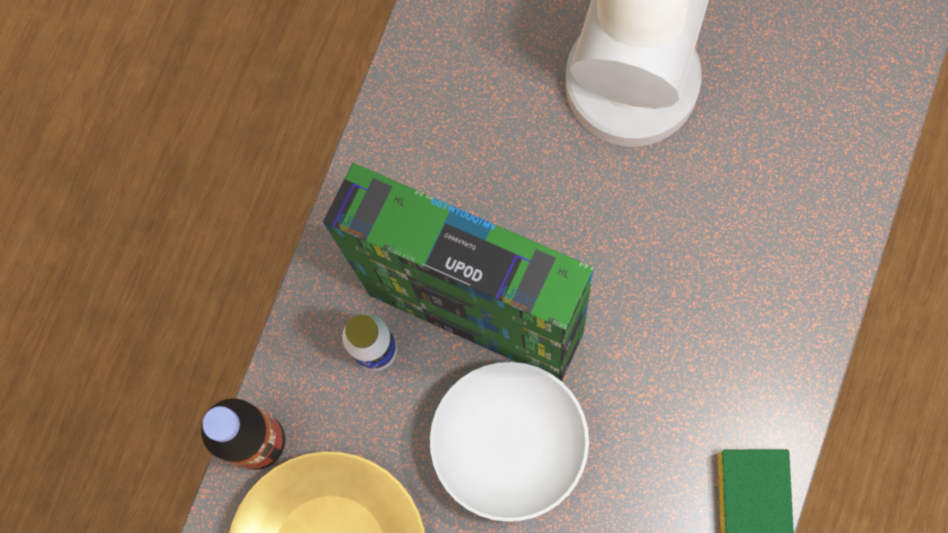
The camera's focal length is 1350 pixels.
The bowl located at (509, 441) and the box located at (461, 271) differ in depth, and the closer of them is the box.
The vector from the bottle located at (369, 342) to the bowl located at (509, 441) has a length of 0.2m.
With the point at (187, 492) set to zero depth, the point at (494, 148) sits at -0.9m.
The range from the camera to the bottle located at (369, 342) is 1.3m.
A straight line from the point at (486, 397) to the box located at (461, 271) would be 0.3m long.
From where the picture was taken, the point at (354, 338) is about 1.3m away.
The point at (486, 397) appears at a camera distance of 1.3m.
